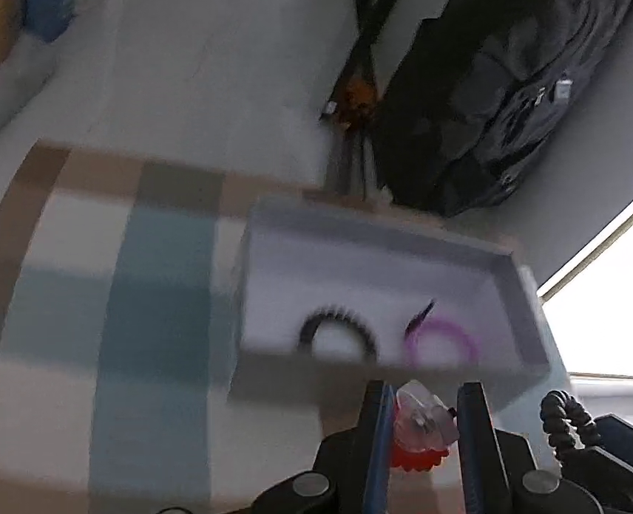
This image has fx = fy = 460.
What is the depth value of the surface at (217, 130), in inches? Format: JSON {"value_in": 41.6}
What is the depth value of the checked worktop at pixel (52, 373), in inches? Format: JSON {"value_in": 8.3}
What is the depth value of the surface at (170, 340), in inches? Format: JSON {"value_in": 9.8}
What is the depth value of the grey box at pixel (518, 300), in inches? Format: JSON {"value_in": 11.0}
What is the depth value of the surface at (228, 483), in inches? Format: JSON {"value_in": 8.2}
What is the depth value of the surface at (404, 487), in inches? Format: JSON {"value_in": 9.1}
